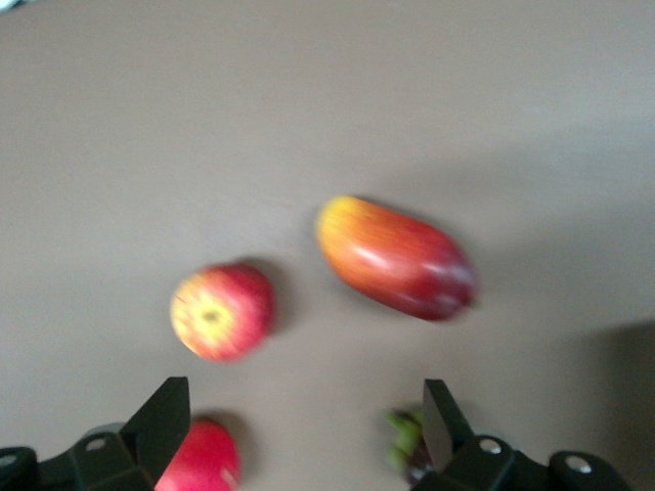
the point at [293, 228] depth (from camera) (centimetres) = 32.2
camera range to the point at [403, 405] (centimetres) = 32.5
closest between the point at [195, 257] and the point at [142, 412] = point at [142, 412]
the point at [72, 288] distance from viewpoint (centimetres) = 35.3
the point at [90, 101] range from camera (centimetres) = 33.3
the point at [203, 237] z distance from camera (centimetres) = 33.3
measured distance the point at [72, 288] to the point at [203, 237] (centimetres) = 13.5
